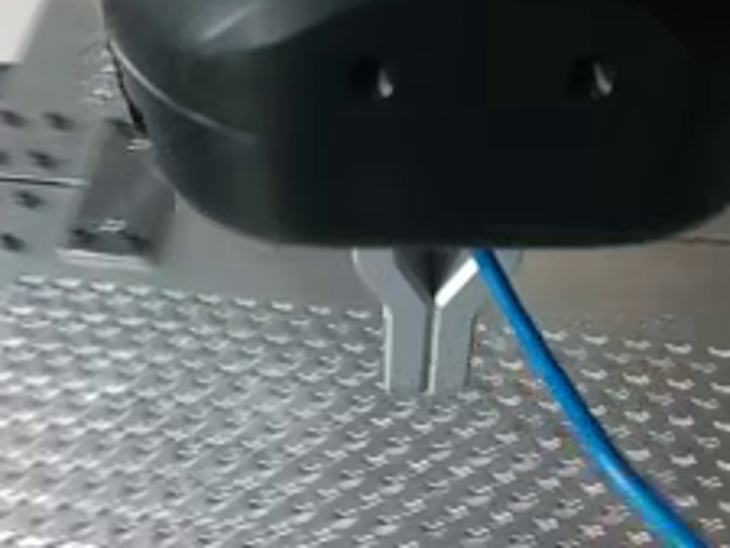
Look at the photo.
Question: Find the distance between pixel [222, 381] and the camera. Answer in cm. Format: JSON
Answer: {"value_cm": 49.2}

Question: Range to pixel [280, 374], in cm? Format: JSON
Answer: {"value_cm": 49.1}

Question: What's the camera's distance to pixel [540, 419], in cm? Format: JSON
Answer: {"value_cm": 46.8}

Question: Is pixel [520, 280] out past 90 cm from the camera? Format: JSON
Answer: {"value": false}

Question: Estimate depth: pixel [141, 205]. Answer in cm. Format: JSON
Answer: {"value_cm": 55.5}

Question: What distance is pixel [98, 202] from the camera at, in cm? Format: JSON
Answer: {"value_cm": 55.7}

